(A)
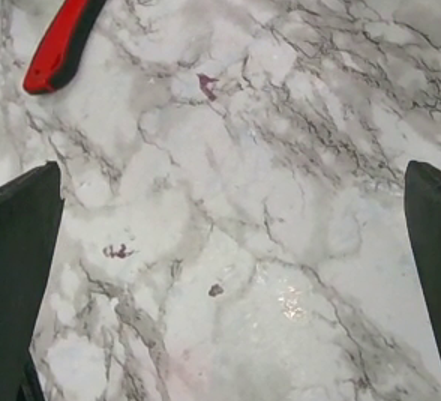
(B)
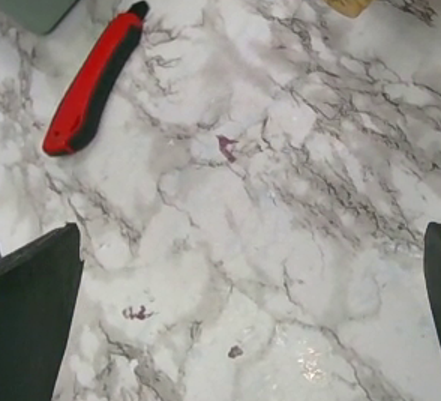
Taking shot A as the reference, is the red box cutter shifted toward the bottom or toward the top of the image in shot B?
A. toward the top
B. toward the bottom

B

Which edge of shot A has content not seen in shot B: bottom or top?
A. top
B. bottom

B

